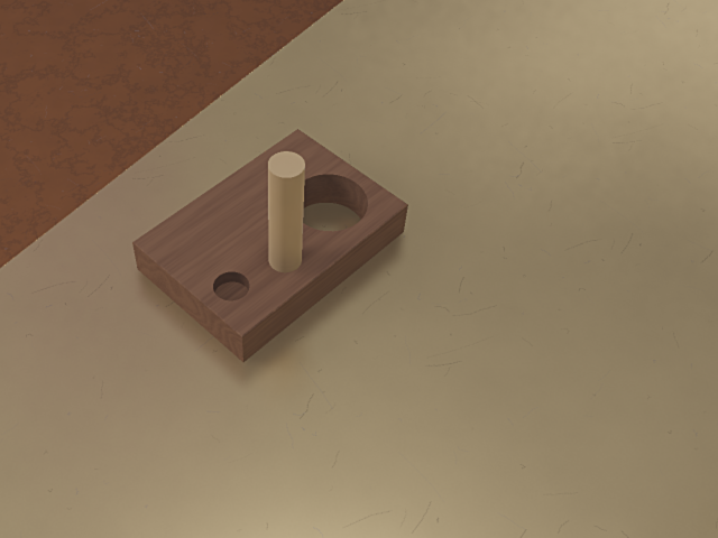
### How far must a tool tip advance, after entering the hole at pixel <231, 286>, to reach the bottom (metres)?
0.008

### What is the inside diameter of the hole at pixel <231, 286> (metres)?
0.017

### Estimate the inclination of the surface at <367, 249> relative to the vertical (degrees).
0

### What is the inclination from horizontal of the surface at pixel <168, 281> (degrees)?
89

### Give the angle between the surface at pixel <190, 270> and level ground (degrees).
0

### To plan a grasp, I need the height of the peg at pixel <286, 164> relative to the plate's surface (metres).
0.064

